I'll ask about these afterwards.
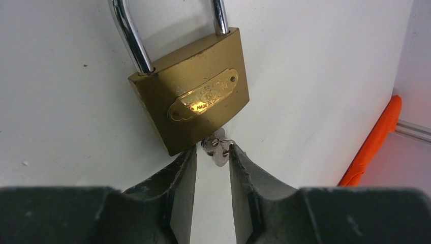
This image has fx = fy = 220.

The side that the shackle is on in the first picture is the left.
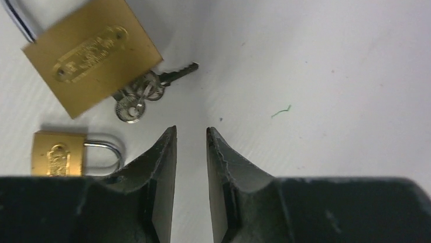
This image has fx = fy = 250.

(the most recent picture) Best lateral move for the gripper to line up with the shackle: left.
